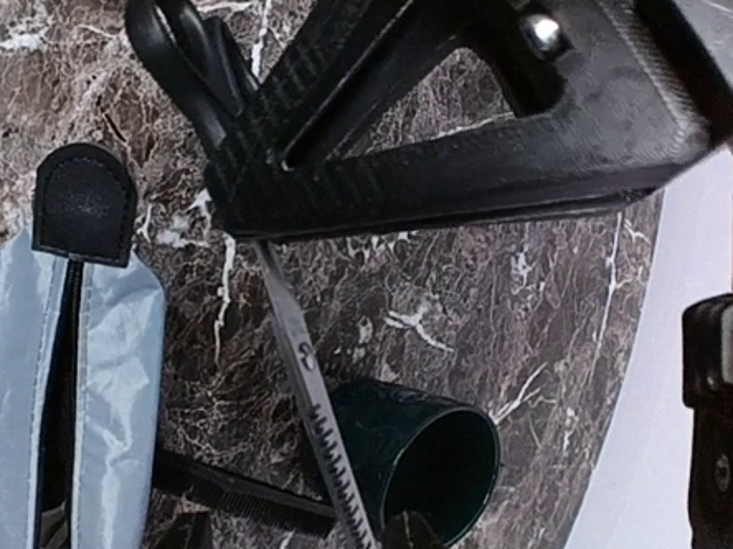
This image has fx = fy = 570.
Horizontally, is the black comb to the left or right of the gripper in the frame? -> left
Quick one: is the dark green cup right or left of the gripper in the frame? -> right
